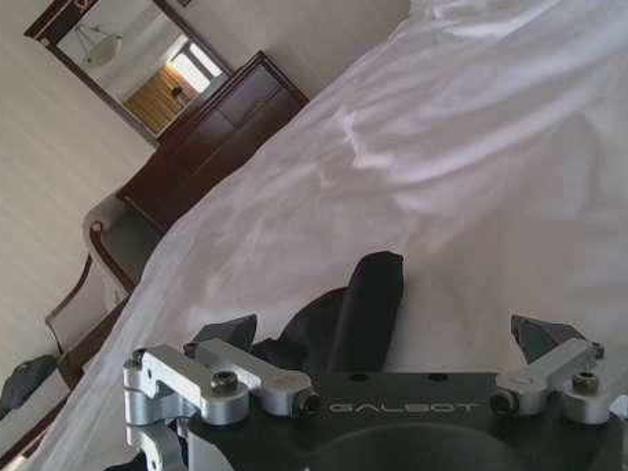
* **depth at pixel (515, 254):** 27 centimeters
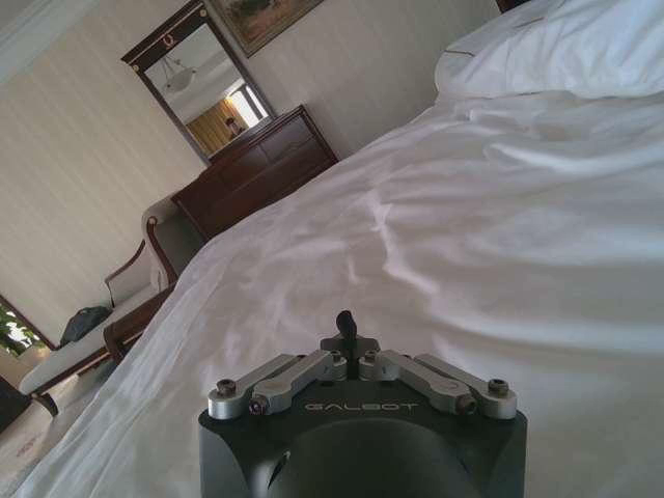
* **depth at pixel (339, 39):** 300 centimeters
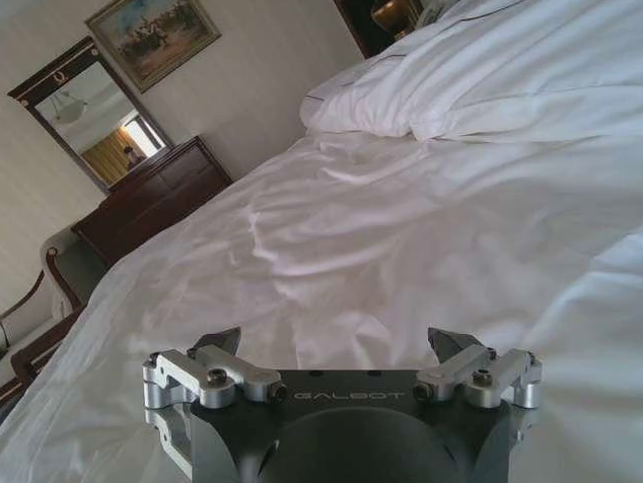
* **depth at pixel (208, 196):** 305 centimeters
